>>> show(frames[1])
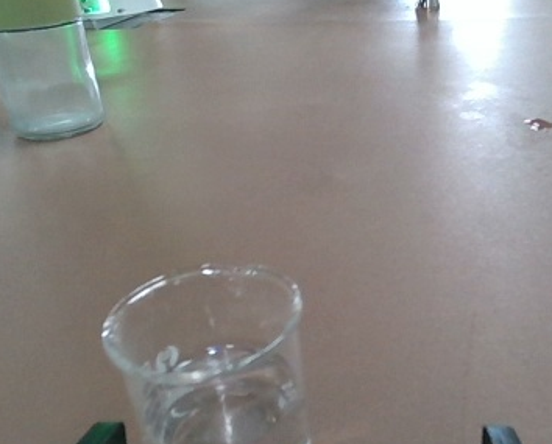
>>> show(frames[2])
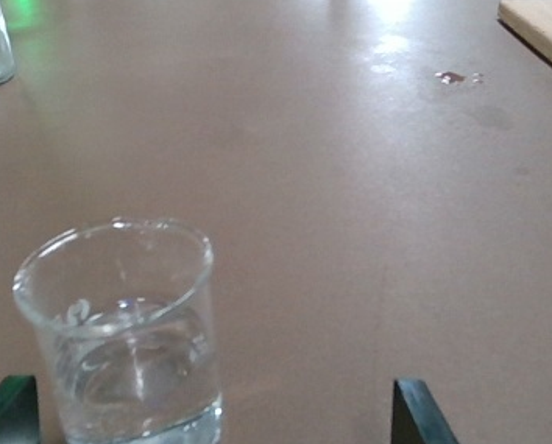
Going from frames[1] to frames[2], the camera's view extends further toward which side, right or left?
Right.
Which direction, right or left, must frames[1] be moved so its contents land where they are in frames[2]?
Left.
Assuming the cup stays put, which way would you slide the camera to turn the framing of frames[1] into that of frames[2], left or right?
Right.
